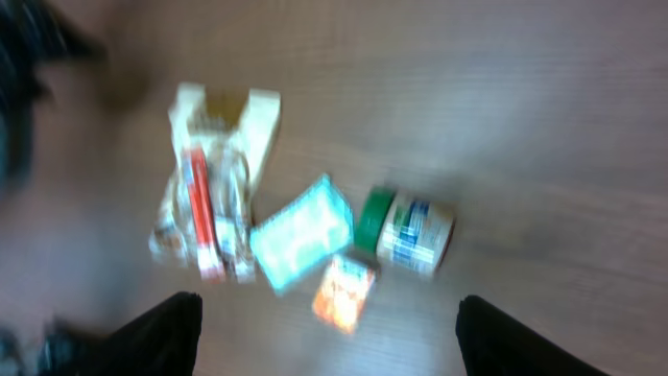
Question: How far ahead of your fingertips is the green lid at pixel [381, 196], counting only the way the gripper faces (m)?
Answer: 0.241

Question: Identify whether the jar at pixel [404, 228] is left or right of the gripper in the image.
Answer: right

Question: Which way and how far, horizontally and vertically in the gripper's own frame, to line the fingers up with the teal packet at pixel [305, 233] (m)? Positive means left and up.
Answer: (0.032, -0.142)

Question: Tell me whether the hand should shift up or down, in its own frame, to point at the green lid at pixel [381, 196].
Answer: down

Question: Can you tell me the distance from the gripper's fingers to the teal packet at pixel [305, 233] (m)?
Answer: 0.301

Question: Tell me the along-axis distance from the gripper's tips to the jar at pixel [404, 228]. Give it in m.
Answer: 0.202

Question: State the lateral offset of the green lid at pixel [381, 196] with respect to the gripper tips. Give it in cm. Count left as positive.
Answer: -5.0

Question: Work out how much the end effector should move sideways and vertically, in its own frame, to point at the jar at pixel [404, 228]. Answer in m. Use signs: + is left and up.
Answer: (-0.068, -0.096)

